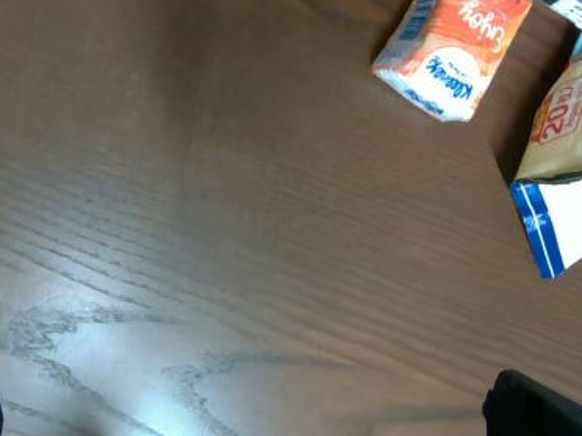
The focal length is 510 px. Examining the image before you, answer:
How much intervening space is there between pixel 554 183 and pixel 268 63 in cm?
16.3

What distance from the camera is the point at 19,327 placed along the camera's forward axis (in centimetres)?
25.6

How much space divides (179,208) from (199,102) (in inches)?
2.25

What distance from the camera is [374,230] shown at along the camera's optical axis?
299 millimetres

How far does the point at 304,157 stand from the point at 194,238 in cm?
7.5

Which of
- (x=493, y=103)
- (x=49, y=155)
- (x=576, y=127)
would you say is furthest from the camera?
(x=493, y=103)

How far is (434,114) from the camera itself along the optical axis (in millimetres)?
283

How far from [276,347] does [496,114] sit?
186mm

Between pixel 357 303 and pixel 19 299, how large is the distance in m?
0.188

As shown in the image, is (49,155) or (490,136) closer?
(49,155)

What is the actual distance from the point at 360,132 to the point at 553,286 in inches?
6.35

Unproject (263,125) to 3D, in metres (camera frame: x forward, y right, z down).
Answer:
(0.274, -0.015, -0.050)

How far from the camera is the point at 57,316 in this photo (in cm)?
26.0

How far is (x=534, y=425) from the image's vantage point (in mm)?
85

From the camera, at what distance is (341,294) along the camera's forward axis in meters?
0.300

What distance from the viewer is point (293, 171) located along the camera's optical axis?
0.925 ft

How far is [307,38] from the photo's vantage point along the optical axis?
0.274m

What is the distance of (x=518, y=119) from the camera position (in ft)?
1.023

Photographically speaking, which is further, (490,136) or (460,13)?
(490,136)

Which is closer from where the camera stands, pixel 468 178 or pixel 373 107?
pixel 373 107

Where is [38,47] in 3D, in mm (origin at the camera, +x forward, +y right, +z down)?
(240, -126, -85)

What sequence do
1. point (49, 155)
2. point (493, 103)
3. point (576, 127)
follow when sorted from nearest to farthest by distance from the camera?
1. point (49, 155)
2. point (576, 127)
3. point (493, 103)

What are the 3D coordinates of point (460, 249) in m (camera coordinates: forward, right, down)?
(0.315, 0.100, 0.019)
